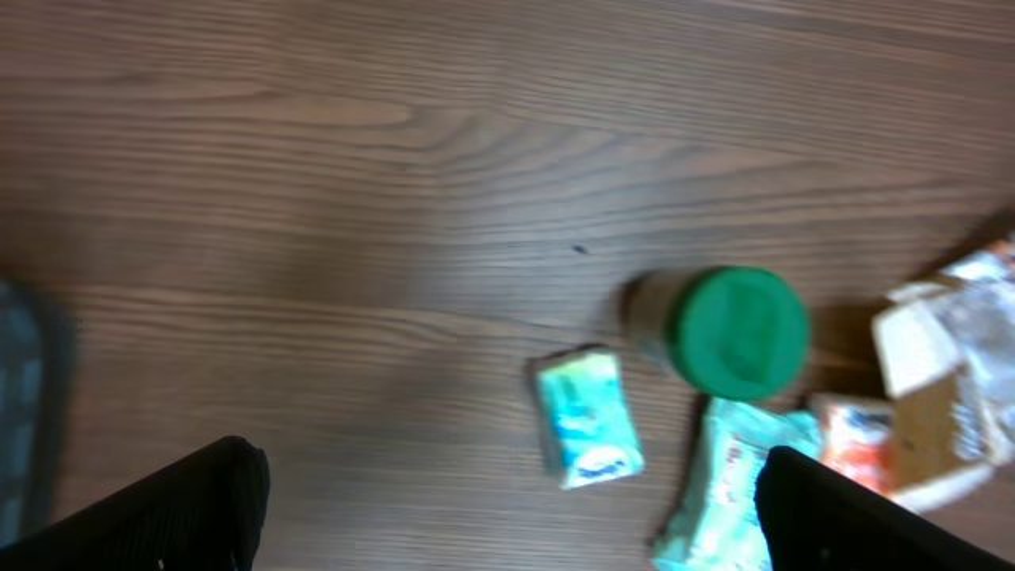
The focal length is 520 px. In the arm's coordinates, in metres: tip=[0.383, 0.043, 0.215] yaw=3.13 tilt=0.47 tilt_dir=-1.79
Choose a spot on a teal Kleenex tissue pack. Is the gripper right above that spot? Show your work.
Teal Kleenex tissue pack: pixel (593, 449)
Spot straight below the gripper: (469, 341)
Offset right in the image ≈ 0.070 m
Offset up in the image ≈ -0.058 m
Image right, in the arm's axes = (cos(yaw), sin(yaw)) = (cos(3.13), sin(3.13)) = (-1.000, 0.012)
Image up, in the arm's axes = (-sin(yaw), cos(yaw)) = (-0.012, -1.000)
Move = offset right × image right + offset up × image up = 0.070 × (-1.000, 0.012) + (-0.058) × (-0.012, -1.000) = (-0.069, 0.059) m
New position = tip + move = (0.383, 0.043) + (-0.069, 0.059) = (0.314, 0.102) m
Distance to move = √((-0.069)² + 0.059²) = 0.091 m
Lined up (within 0.02 m)? 0.091 ≥ 0.02, so no
